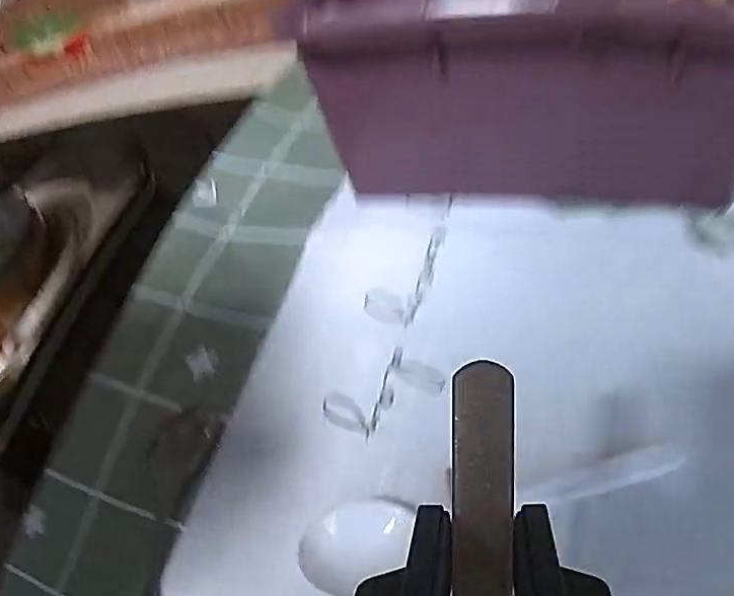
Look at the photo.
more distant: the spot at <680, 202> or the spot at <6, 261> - the spot at <6, 261>
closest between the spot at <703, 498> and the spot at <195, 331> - the spot at <703, 498>
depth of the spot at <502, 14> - 7.9 inches
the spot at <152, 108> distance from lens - 17.9 inches
